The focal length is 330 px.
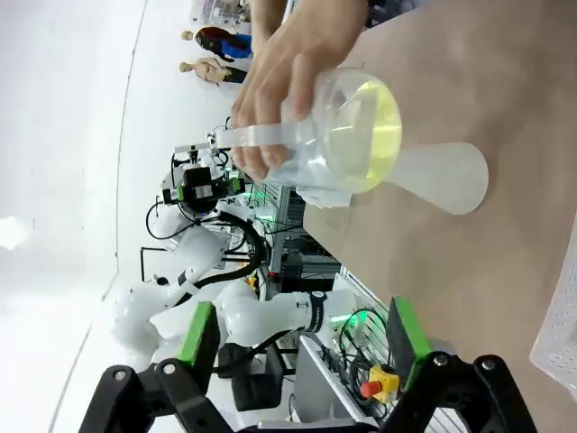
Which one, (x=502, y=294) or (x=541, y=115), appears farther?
(x=502, y=294)

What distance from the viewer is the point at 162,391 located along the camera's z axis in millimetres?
89

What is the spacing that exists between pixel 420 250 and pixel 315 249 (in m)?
1.976

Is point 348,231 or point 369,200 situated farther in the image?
point 348,231

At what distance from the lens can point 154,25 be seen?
13.206 ft

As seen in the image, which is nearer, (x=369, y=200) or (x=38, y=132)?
(x=369, y=200)

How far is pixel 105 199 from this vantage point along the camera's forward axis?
4332mm

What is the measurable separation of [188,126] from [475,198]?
16.004ft

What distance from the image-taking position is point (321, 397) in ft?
3.267

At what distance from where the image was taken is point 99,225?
436.7 cm

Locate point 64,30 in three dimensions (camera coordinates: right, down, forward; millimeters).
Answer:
(-3424, -2893, 3449)

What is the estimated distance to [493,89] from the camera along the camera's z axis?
369 mm

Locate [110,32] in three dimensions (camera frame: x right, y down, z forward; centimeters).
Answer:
(-270.4, -282.8, 378.2)

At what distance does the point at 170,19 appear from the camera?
4094mm

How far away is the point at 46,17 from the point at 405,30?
5545 mm

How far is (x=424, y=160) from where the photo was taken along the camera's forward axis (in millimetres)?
368

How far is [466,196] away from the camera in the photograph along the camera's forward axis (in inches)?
15.03

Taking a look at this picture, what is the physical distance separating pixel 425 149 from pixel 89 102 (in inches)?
197.05

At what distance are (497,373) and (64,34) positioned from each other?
5.641 metres

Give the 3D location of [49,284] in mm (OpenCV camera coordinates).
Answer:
(-3697, 972, 3957)

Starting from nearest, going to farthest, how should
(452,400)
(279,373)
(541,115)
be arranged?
(452,400), (541,115), (279,373)

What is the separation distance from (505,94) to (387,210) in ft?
1.068

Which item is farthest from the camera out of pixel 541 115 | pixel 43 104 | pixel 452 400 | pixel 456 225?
pixel 43 104
